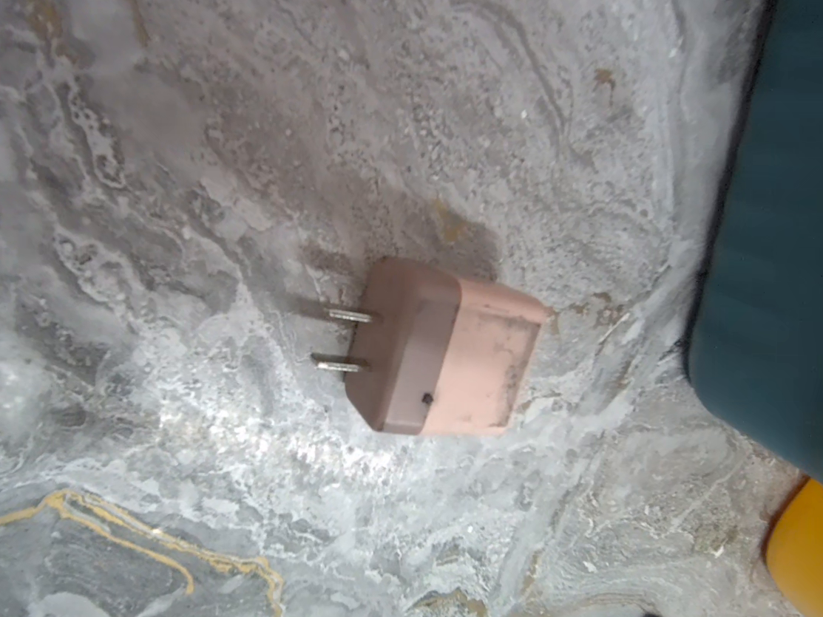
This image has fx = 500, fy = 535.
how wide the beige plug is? 4.9cm
